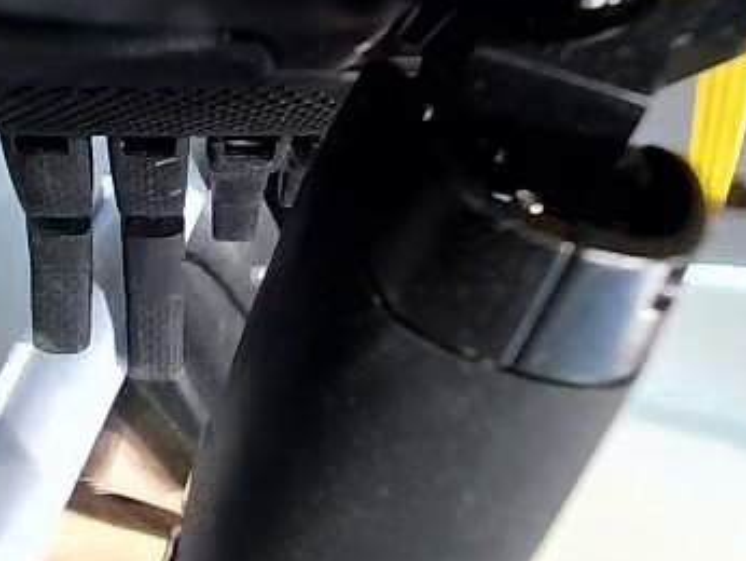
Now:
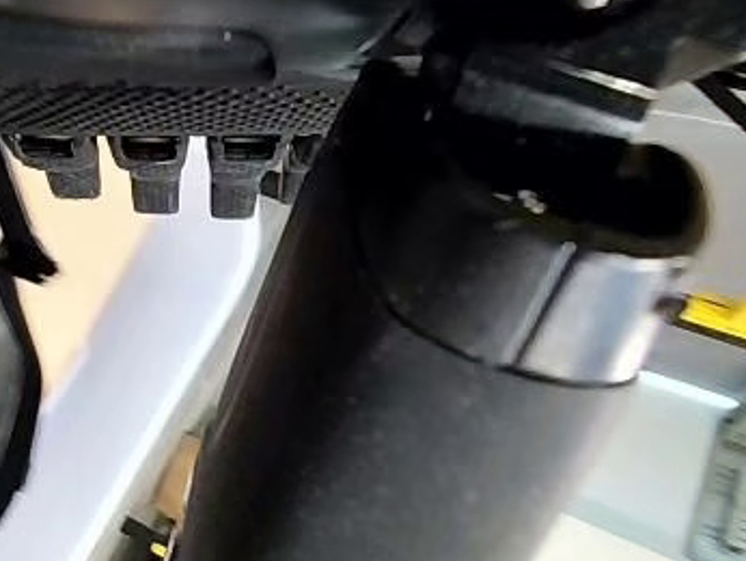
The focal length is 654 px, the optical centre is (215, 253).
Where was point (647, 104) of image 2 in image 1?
on the gripper
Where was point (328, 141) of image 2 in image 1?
on the gripper
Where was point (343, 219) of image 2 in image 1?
on the gripper
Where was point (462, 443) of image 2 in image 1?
on the gripper
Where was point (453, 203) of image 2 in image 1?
on the gripper
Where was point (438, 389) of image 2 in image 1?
on the gripper
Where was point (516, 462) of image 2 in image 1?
on the gripper
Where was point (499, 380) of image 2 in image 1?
on the gripper
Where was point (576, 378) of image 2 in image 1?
on the gripper
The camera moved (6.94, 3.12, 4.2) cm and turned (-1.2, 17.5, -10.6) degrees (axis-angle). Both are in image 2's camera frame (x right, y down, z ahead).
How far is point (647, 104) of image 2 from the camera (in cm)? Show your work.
Same point in image 1: it moves with the camera, so can't triangulate
Depth by eye ≈ 5.9 cm
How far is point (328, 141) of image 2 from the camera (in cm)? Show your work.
Same point in image 1: it moves with the camera, so can't triangulate
Depth by eye ≈ 6.8 cm
